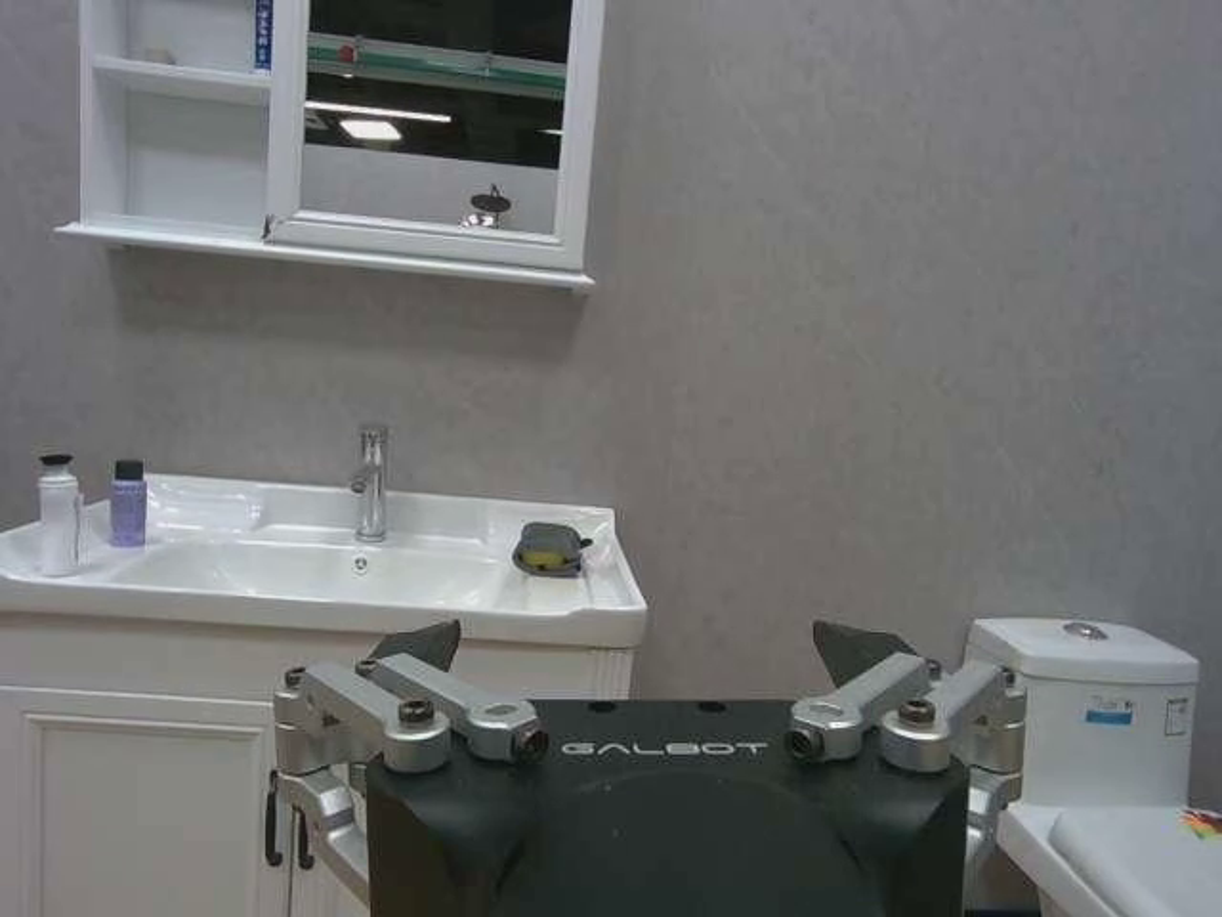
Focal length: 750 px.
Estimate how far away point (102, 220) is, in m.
1.119
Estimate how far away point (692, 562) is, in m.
1.350
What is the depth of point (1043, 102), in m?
1.262
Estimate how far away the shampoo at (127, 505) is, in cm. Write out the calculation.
Physical size ≈ 12.6 cm
Opposite edges: (127, 461), (127, 547)
Size in pixels = 547 - 461 = 86 px
Distance from the camera = focal length × physical size / size in pixels = 750 × 12.6 / 86 = 109.9 cm
